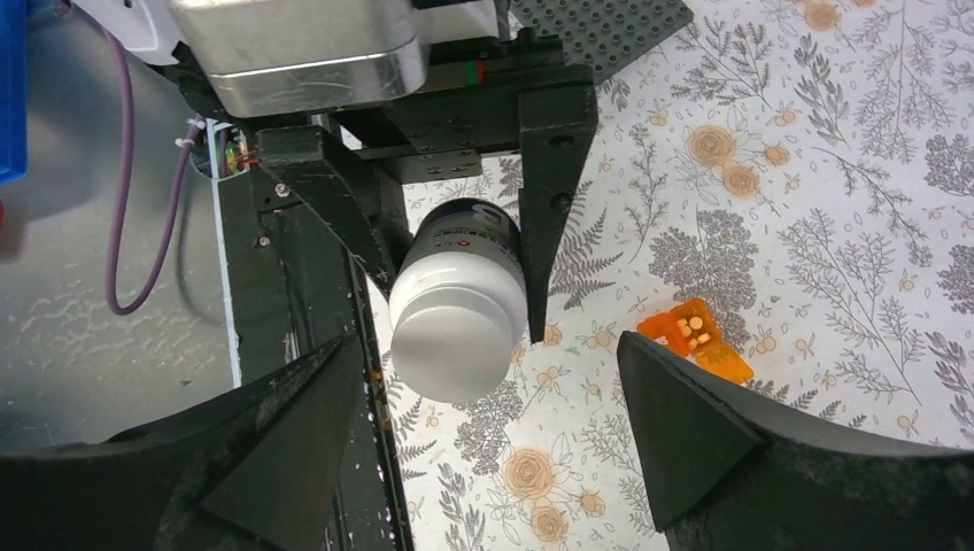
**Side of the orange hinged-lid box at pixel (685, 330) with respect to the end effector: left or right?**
right

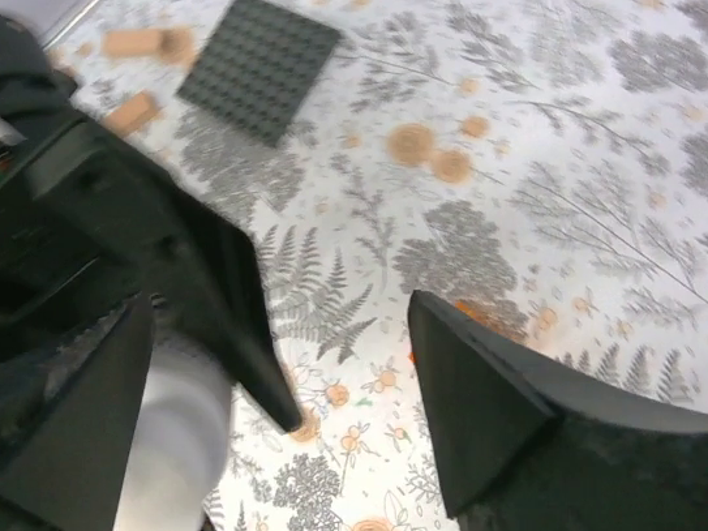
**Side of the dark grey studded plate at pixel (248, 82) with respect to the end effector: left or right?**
left

